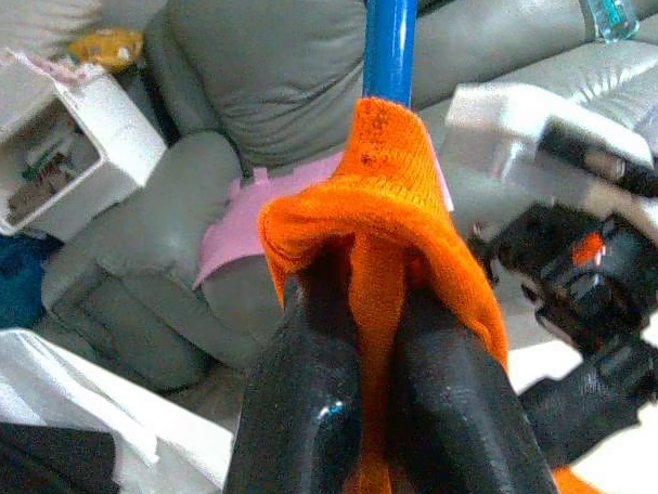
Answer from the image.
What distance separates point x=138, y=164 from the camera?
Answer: Its depth is about 1.137 metres.
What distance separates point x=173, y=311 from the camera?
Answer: Its depth is about 1.042 metres.
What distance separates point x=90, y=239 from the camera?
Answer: Its depth is about 1.038 metres.
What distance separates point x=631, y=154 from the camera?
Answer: Its depth is about 0.134 metres.
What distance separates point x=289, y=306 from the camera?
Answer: Its depth is about 0.073 metres.
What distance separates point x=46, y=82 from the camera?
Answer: Its depth is about 0.973 metres.
